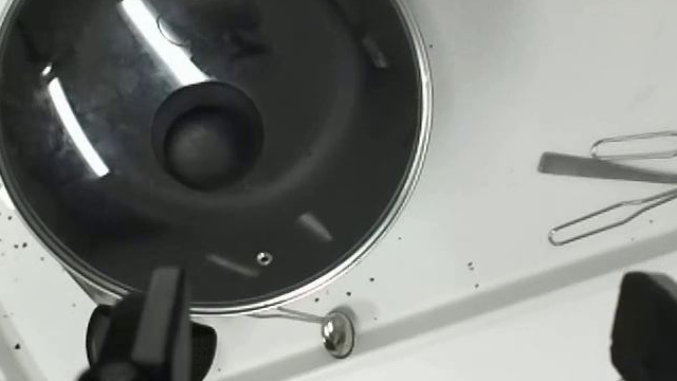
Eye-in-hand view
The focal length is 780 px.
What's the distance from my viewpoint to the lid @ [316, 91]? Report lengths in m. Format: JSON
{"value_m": 0.515}
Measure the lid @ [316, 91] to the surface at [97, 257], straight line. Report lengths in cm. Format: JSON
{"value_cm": 18.0}
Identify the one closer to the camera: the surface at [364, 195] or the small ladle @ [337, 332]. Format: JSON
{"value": "surface at [364, 195]"}
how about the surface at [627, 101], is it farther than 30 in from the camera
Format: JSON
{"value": false}
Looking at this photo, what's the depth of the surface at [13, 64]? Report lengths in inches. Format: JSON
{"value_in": 18.4}
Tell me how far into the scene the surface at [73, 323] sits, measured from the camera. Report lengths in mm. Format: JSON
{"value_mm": 606}
